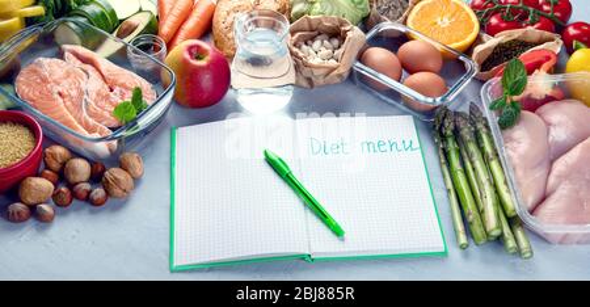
### Can you tell how far the plastic container seen at (x=396, y=89) is from the camera?
(1) 2.02 m (2) 1.27 m
(2) 1.27 m

### What's the camera's distance to the grid paper page seen at (x=234, y=194)?
(1) 1.19 m (2) 0.54 m
(1) 1.19 m

### How far is the open notebook from where the picture was taken?
(1) 1.77 m (2) 1.17 m
(2) 1.17 m

### What's the camera depth reading for the bunch of green asparagus?
(1) 2.15 m (2) 1.20 m (3) 0.38 m (4) 0.67 m
(2) 1.20 m

### What distance is the point at (x=213, y=162) from the camera at?
(1) 1.73 m (2) 1.22 m
(2) 1.22 m

